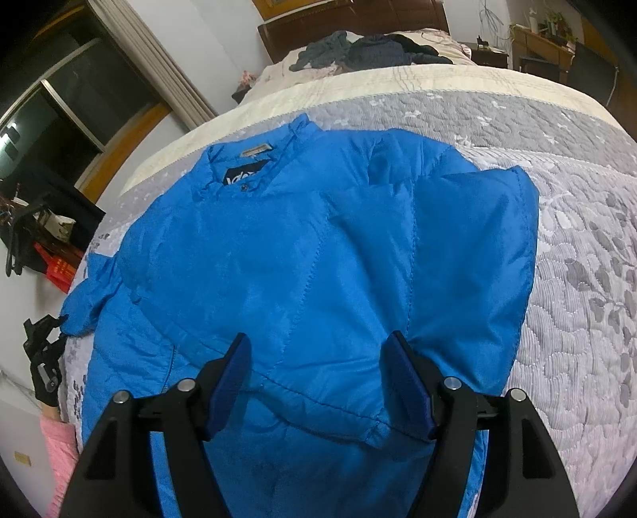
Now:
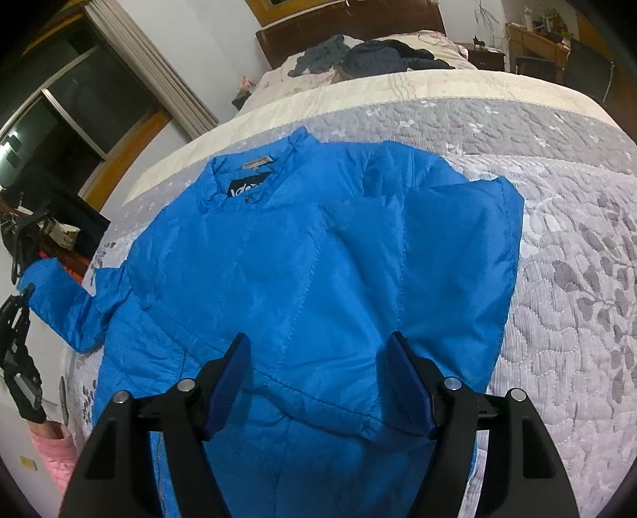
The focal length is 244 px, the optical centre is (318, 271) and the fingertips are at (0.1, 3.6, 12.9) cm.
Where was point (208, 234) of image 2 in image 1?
[203, 223]
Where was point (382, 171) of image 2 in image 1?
[389, 161]
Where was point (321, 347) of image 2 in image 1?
[325, 347]
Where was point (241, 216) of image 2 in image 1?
[238, 205]
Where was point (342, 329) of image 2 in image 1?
[347, 328]
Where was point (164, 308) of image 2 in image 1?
[156, 301]
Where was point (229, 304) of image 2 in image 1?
[224, 298]
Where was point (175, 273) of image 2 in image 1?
[167, 264]
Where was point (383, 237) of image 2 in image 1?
[392, 229]
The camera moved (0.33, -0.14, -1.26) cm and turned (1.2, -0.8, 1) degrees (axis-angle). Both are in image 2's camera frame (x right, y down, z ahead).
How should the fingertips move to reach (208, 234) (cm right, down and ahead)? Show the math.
In image 1: (203, 223)
Lens distortion: small
Corrected for the turn = (203, 223) rotated by (-1.2, 0.8, -1) degrees = (207, 231)
Shift in y = 231 - 234 = -3 px, too small to triangulate
Estimated depth: about 23.8 cm
Right of the camera: about -11.6 cm
Down from the camera: about -3.9 cm
Offset = (right, down, depth) - fingertips = (-11.6, -3.9, 23.8) - (0.1, 3.6, 12.9) = (-11.7, -7.5, 10.9) cm
Between the fingers? no
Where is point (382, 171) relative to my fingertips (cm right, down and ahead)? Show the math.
In image 1: (389, 161)
Lens distortion: too large to triangulate
Estimated depth: about 17.7 cm
Right of the camera: about 5.1 cm
Down from the camera: about -7.8 cm
Offset = (right, down, depth) - fingertips = (5.1, -7.8, 17.7) - (0.1, 3.6, 12.9) = (5.0, -11.4, 4.8) cm
Between the fingers? no
